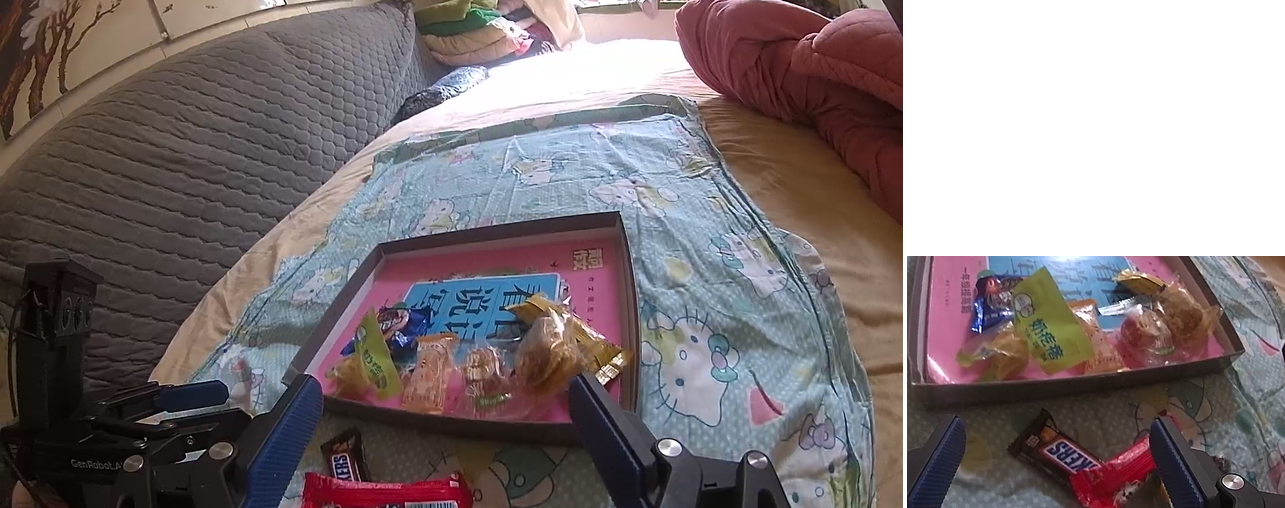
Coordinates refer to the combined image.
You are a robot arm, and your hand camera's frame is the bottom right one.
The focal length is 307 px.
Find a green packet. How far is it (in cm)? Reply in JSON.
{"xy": [1050, 327], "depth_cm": 22.7}
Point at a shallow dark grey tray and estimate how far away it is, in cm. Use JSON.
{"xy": [920, 317], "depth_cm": 23.5}
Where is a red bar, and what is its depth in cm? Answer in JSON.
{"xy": [1116, 483], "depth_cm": 17.0}
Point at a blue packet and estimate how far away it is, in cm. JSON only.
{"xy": [990, 304], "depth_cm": 24.3}
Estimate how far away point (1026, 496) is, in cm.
18.5
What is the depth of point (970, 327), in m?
0.250
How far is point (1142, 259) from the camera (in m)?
0.366
